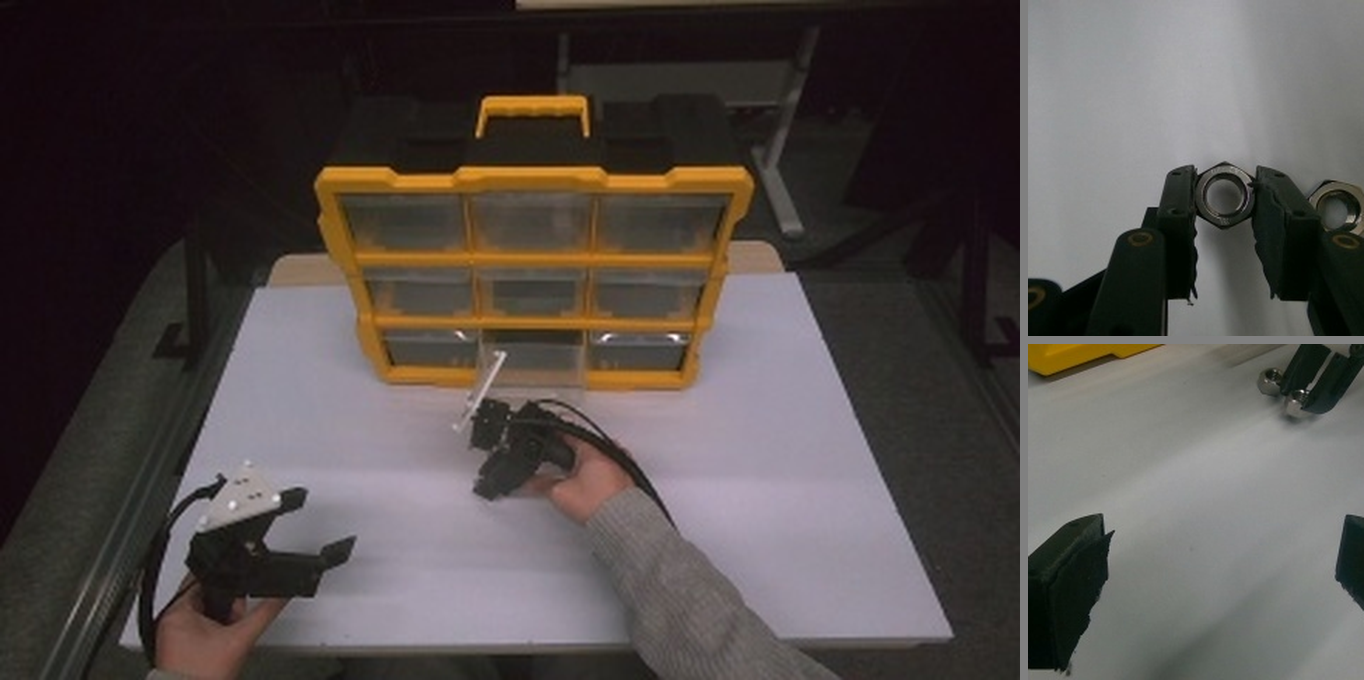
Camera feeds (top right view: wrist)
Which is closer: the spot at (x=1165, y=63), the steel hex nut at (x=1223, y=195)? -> steel hex nut at (x=1223, y=195)
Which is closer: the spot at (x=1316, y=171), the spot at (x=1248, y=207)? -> spot at (x=1248, y=207)
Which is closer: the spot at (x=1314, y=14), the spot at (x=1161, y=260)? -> spot at (x=1161, y=260)
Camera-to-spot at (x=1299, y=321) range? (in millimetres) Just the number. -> 113
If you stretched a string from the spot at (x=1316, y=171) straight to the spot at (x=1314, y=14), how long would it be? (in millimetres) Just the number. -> 68
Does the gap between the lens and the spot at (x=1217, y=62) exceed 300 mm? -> no
